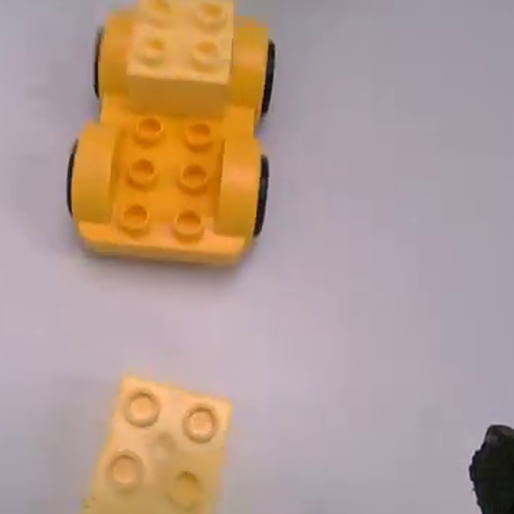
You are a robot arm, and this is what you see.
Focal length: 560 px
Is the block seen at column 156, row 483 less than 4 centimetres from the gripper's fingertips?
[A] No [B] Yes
A
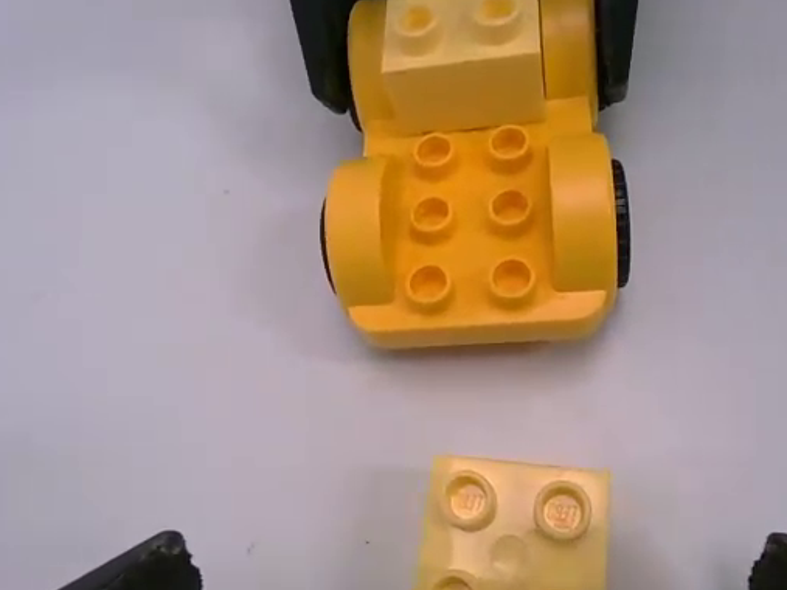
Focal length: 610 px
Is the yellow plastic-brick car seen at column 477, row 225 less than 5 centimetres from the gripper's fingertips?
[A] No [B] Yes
A
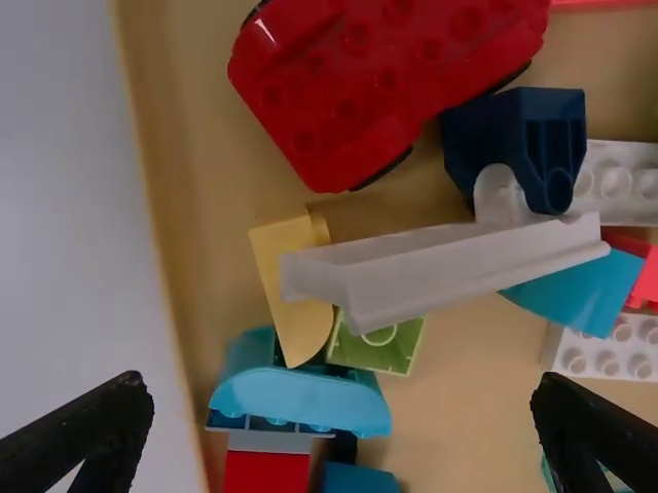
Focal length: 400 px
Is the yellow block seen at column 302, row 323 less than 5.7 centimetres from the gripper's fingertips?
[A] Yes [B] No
A
